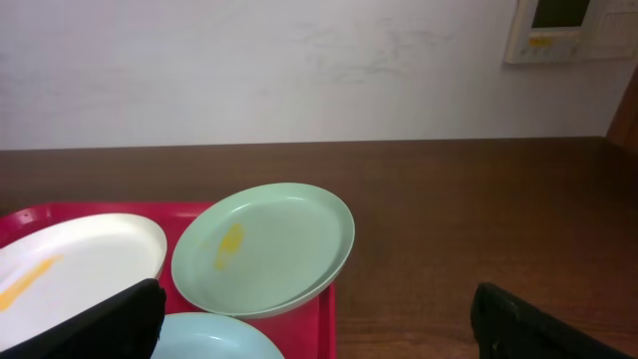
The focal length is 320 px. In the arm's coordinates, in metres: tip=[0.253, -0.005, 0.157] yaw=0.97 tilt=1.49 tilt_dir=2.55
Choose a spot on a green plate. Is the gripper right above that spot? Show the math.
Green plate: pixel (265, 247)
Going straight down, the gripper lands: below the picture
Error right in the picture ≈ -0.061 m
Error up in the picture ≈ 0.202 m
Picture right, in the arm's axes = (cos(yaw), sin(yaw)) = (cos(0.97), sin(0.97)) = (0.565, 0.825)
Picture up, in the arm's axes = (-sin(yaw), cos(yaw)) = (-0.825, 0.565)
Move = error right × picture right + error up × picture up = -0.061 × (0.565, 0.825) + 0.202 × (-0.825, 0.565) = (-0.201, 0.064) m
New position = tip + move = (0.253, -0.005) + (-0.201, 0.064) = (0.052, 0.059) m
Distance to move = √((-0.201)² + 0.064²) = 0.211 m
Lined up (within 0.02 m)? 0.211 ≥ 0.02, so no
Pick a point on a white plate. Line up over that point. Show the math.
White plate: pixel (69, 261)
Going straight down, the gripper lands: below the picture
Error right in the picture ≈ -0.275 m
Error up in the picture ≈ 0.190 m
Picture right, in the arm's axes = (cos(yaw), sin(yaw)) = (cos(0.97), sin(0.97)) = (0.565, 0.825)
Picture up, in the arm's axes = (-sin(yaw), cos(yaw)) = (-0.825, 0.565)
Move = error right × picture right + error up × picture up = -0.275 × (0.565, 0.825) + 0.190 × (-0.825, 0.565) = (-0.312, -0.120) m
New position = tip + move = (0.253, -0.005) + (-0.312, -0.120) = (-0.059, -0.125) m
Distance to move = √((-0.312)² + (-0.120)²) = 0.334 m
Lined up before moving (within 0.02 m)? 0.334 ≥ 0.02, so no
